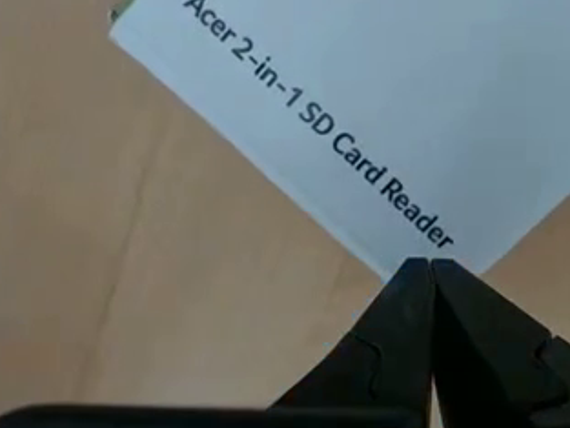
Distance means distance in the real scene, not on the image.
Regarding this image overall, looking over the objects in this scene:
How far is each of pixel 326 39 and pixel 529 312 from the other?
73 mm

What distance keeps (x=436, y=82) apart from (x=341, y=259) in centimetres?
4.6

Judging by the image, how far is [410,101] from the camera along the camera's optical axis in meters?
0.10

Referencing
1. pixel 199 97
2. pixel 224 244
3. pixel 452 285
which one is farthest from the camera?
pixel 224 244

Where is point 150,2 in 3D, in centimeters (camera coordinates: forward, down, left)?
(10.8, -3.8, 2.4)

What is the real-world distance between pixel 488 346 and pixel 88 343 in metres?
0.11

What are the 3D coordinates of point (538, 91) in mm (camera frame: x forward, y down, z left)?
(100, -22, -45)

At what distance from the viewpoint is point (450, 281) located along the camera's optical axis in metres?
0.09

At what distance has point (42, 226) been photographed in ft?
0.46

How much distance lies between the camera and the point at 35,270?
144mm

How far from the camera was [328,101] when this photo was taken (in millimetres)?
106

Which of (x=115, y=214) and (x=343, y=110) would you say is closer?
(x=343, y=110)

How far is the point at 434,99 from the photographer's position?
103mm

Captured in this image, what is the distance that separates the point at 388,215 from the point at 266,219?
0.103ft

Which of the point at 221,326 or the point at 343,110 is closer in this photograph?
the point at 343,110

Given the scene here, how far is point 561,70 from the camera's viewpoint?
3.87 inches

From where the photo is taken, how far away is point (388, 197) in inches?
4.30

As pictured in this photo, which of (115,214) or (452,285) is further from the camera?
(115,214)

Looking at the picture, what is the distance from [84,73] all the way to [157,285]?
0.05 metres

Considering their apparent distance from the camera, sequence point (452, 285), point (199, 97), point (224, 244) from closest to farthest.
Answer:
point (452, 285) < point (199, 97) < point (224, 244)

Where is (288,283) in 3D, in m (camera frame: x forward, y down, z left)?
(0.134, 0.015, -0.001)

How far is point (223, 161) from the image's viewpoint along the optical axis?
0.426 feet

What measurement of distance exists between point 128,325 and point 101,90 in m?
0.05
